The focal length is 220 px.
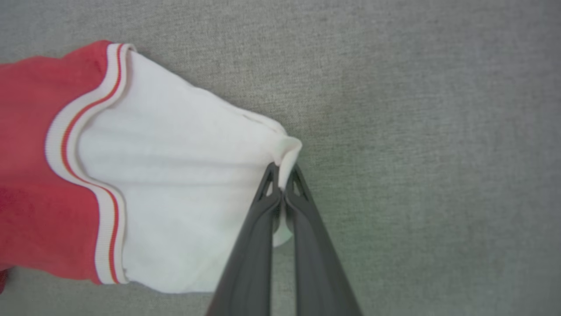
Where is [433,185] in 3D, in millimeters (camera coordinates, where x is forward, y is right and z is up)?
(108, 79, -15)

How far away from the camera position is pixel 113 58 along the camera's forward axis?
0.381 ft

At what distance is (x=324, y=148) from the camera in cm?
11.4

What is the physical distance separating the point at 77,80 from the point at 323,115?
145mm

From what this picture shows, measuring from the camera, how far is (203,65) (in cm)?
11.9

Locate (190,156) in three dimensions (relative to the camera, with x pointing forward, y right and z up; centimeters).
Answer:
(11.6, -4.8, 0.0)

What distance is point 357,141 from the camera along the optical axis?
0.112 metres

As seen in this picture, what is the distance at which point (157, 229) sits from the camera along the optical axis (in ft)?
0.405

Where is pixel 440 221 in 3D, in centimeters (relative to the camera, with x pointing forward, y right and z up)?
(10.9, 8.4, -3.4)

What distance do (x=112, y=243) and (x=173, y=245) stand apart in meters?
0.041

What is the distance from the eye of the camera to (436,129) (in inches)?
4.22

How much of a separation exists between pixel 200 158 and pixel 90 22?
11.8 centimetres

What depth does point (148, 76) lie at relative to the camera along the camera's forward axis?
11.7cm

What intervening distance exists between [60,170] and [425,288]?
22.1 cm

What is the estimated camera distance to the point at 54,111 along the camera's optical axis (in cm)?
12.1

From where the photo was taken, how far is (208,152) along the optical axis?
0.374 ft

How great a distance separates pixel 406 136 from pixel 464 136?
0.029 meters
